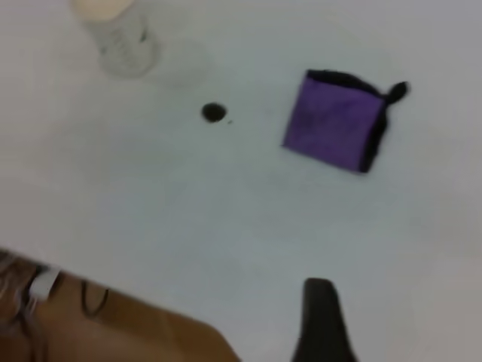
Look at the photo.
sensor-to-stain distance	59.5 centimeters
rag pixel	337,129
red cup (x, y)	not in frame
